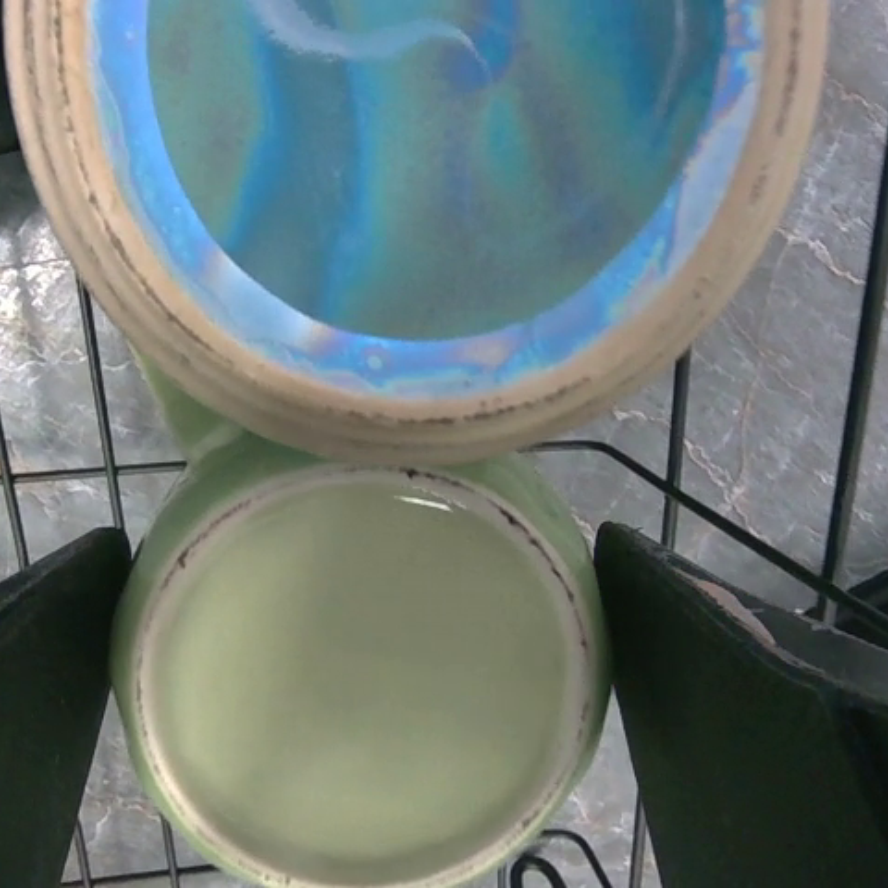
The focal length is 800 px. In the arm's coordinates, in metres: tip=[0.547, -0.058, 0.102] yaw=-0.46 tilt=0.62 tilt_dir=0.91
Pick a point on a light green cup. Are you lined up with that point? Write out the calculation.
Light green cup: pixel (359, 646)
Where the gripper would land if lowered straight down: (359, 546)
Offset right in the picture ≈ -0.004 m
Offset up in the picture ≈ -0.002 m
Picture right, in the arm's axes = (cos(yaw), sin(yaw)) = (cos(-0.46), sin(-0.46)) = (0.896, -0.444)
Picture up, in the arm's axes = (-sin(yaw), cos(yaw)) = (0.444, 0.896)
Move = offset right × picture right + offset up × picture up = -0.004 × (0.896, -0.444) + (-0.002) × (0.444, 0.896) = (-0.004, 0.000) m
Target = tip + move = (0.547, -0.058) + (-0.004, 0.000) = (0.543, -0.058) m
Distance to move = √((-0.004)² + 0.000²) = 0.004 m
Lined up (within 0.02 m)? 0.004 < 0.02, so yes
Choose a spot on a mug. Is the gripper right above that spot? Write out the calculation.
Mug: pixel (413, 208)
Where the gripper would land if lowered straight down: (359, 546)
Offset right in the picture ≈ -0.002 m
Offset up in the picture ≈ 0.059 m
Picture right, in the arm's axes = (cos(yaw), sin(yaw)) = (cos(-0.46), sin(-0.46)) = (0.896, -0.444)
Picture up, in the arm's axes = (-sin(yaw), cos(yaw)) = (0.444, 0.896)
Move = offset right × picture right + offset up × picture up = -0.002 × (0.896, -0.444) + 0.059 × (0.444, 0.896) = (0.024, 0.054) m
Target = tip + move = (0.547, -0.058) + (0.024, 0.054) = (0.571, -0.004) m
Distance to move = √(0.024² + 0.054²) = 0.059 m
Lined up (within 0.02 m)? 0.059 ≥ 0.02, so no
